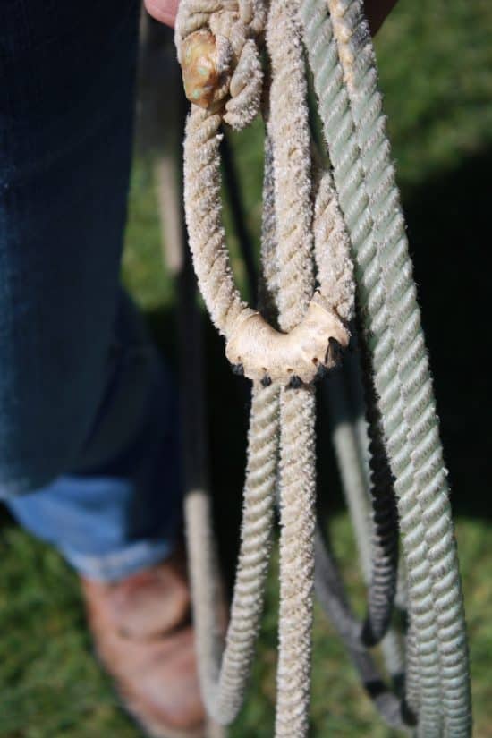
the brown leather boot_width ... 12cm
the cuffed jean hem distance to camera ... 192cm
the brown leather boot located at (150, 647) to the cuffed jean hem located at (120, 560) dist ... 12cm
